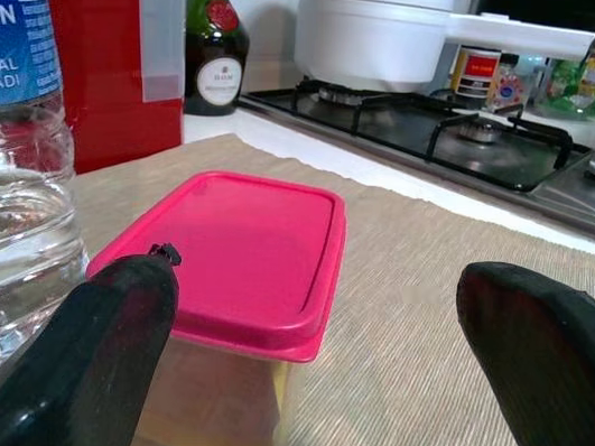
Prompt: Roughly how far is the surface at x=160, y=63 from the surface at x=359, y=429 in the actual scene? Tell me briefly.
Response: Somewhere around 12.0 in.

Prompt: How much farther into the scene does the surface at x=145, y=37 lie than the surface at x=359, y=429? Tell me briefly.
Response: 6.8 in behind.

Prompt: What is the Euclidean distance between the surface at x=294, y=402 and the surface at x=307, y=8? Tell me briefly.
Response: Around 19.4 in, point to point.

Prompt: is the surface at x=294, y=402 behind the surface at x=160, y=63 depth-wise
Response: no

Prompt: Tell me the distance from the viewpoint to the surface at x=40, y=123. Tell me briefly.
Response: It's 5.2 in away.

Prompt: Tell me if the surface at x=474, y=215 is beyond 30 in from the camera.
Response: no

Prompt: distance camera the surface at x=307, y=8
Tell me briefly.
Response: About 21.2 in from the camera.

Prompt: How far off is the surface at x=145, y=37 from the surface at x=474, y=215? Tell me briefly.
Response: Looks like 11.1 in.

